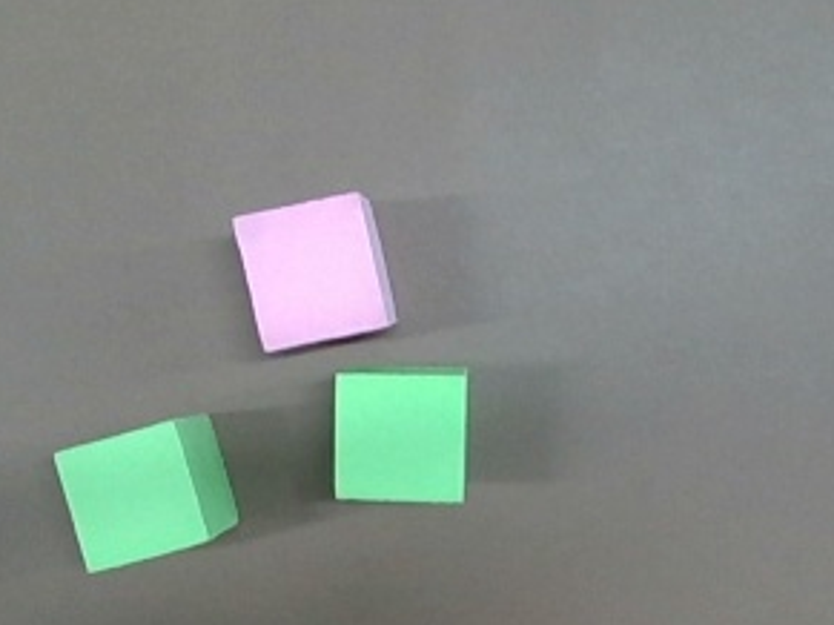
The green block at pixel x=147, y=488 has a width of 2.9 in.
